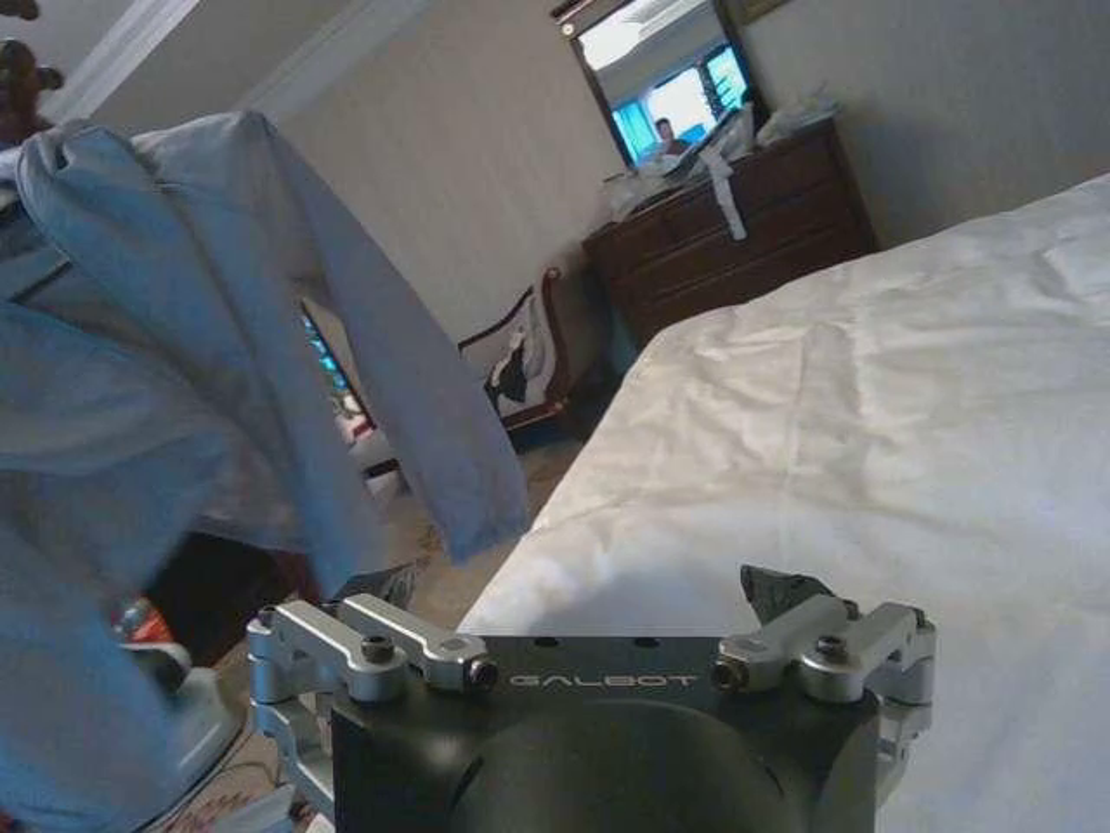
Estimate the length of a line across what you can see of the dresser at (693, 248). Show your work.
Real size ≈ 114.0 cm
Edges: (606, 284), (854, 184)
Size in the image = √((854 − 606)² + (284 − 184)²) = 267 px
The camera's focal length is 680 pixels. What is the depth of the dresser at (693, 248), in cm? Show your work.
Depth = focal length × real size / size in the image = 680 × 114.0 / 267 = 290.3 cm
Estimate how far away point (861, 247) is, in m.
2.81
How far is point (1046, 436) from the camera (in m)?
0.62
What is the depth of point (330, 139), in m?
4.02
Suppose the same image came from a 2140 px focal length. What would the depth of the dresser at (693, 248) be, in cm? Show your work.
Depth = focal length × real size / size in the image = 2140 × 114.0 / 267 = 913.7 cm
